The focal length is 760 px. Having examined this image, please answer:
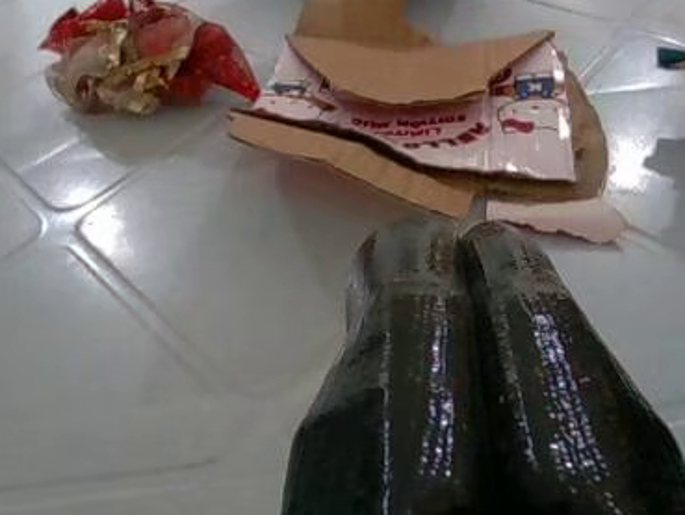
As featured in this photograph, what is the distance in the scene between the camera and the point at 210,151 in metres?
0.274

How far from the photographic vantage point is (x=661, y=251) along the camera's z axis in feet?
0.656

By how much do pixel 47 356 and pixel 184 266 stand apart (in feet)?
0.143

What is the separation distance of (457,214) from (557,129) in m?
0.052

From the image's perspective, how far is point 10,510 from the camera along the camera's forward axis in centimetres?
17.5

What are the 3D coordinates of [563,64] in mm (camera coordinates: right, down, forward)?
(81, -71, 266)

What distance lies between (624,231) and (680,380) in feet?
0.175

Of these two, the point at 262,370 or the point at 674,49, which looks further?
the point at 674,49

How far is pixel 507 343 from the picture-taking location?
0.070 metres

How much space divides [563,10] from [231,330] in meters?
0.216

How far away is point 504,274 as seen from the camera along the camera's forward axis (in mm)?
79

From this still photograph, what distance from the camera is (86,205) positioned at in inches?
10.26

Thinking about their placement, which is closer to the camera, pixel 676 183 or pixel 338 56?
pixel 676 183

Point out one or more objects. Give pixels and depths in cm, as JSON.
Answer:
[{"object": "flattened carton", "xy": [431, 112], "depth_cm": 25.9}]

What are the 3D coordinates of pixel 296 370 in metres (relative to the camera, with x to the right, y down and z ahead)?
(-0.011, 0.028, 0.191)

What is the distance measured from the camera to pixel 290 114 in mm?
265

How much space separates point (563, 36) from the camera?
11.93 inches
